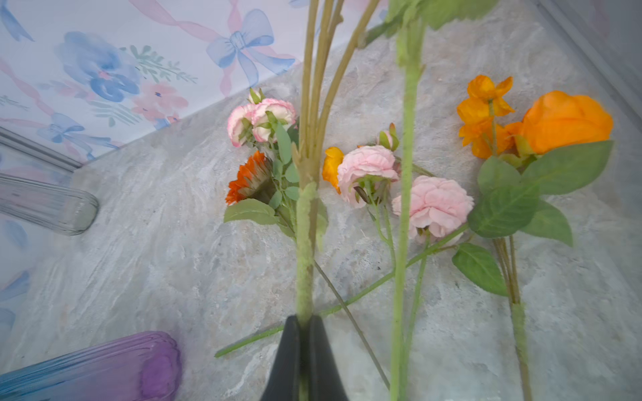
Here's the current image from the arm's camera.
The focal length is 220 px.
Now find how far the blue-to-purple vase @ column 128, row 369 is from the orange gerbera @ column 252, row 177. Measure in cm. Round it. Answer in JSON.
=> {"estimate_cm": 28}
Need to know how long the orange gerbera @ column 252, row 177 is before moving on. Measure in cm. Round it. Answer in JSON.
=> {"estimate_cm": 8}
